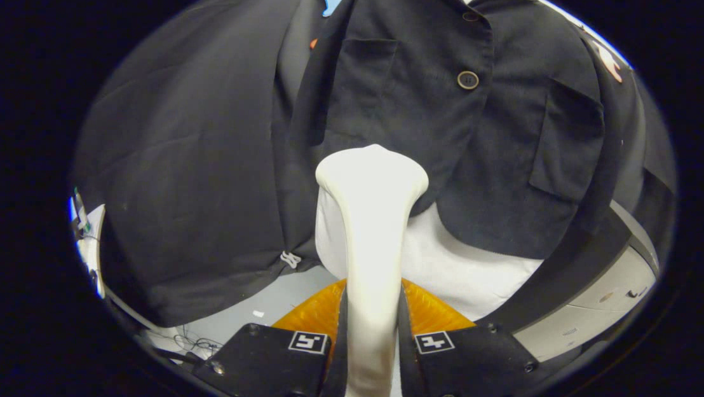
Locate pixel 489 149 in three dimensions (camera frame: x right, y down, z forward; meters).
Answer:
(0.136, -0.058, 0.166)

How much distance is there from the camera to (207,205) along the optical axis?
2.279ft

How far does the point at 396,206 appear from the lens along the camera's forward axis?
141 mm

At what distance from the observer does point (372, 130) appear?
0.217 metres

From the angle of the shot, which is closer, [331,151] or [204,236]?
[331,151]

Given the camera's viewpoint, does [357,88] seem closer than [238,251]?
Yes

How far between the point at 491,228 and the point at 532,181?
76 millimetres

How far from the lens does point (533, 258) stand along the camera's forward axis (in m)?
0.160

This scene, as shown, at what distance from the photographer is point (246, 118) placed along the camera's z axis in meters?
0.646

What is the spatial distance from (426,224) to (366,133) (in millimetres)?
138

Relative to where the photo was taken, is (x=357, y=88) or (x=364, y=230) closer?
(x=364, y=230)

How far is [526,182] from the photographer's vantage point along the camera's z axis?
15.1cm

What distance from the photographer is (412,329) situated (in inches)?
2.92

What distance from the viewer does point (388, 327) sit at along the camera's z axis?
0.307 feet

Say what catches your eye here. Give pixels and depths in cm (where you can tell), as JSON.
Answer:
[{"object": "light cabinet", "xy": [600, 304]}, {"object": "black jacket", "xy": [447, 113], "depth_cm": 17.0}, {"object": "white garment steamer", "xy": [371, 234], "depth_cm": 12.9}]

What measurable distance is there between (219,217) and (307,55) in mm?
852

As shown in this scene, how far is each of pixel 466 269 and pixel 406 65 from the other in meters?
0.283

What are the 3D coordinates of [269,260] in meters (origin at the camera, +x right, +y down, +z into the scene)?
(-0.523, 0.433, 1.139)
